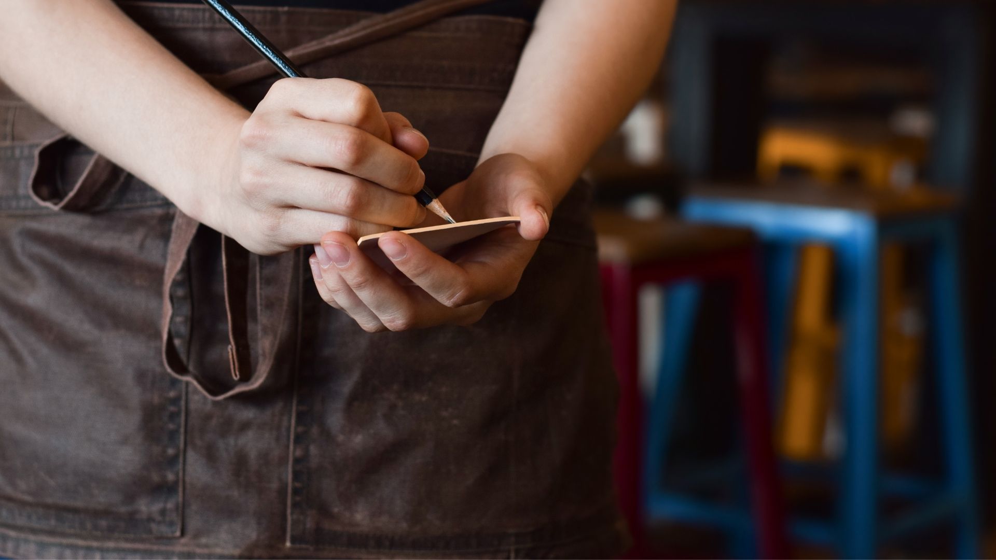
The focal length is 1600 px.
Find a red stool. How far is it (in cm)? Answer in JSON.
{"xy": [663, 268], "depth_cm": 241.9}
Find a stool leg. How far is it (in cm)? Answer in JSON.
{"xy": [953, 388], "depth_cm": 277.8}
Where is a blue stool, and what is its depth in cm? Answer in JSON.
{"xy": [861, 348], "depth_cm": 259.7}
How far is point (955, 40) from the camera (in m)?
2.898
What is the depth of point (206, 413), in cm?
158.4
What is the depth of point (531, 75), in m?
1.620
